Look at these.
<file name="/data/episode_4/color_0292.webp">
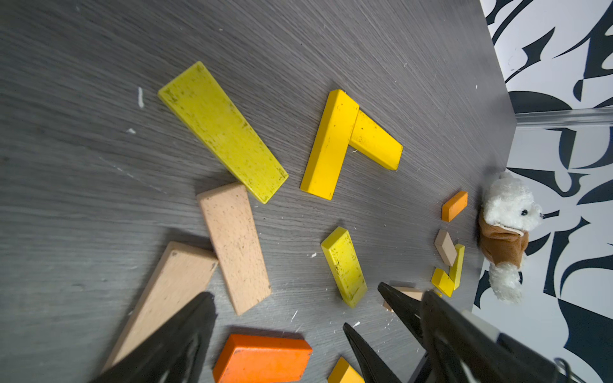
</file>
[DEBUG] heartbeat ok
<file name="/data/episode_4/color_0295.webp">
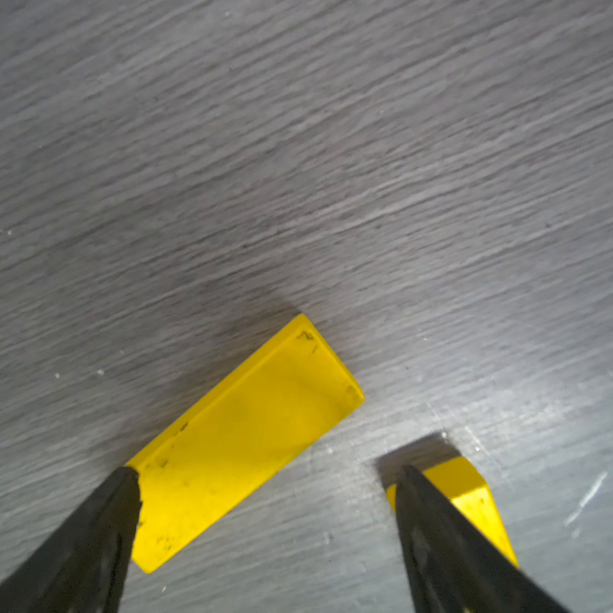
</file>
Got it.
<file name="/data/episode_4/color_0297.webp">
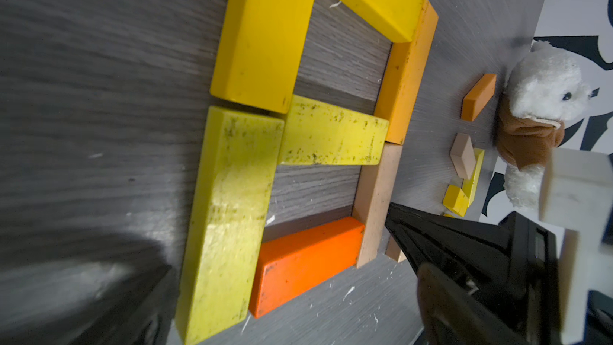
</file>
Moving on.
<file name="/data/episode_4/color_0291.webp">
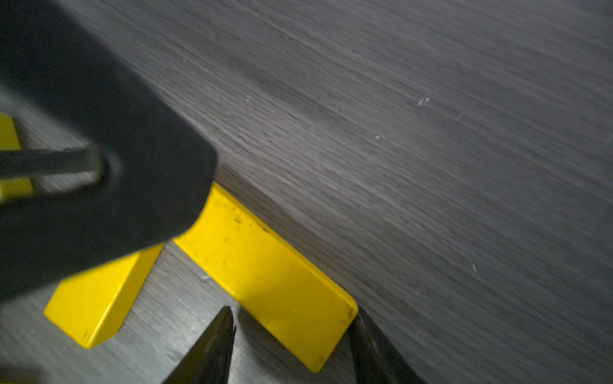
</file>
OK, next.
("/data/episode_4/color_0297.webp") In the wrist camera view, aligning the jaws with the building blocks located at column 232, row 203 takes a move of 22 mm to the left and 24 mm up.
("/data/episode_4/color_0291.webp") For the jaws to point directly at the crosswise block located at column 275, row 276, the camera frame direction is up.
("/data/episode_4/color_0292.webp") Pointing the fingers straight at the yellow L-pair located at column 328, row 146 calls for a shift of 15 mm to the right and 31 mm up.
